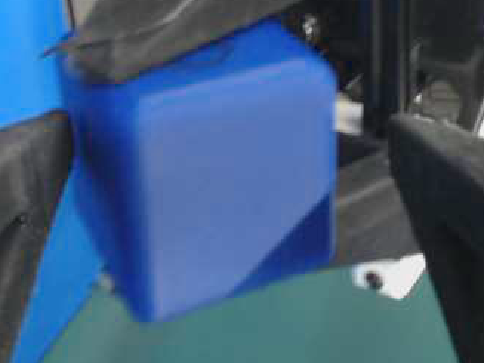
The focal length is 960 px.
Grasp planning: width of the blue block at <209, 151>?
40 mm

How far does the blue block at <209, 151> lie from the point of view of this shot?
148 mm

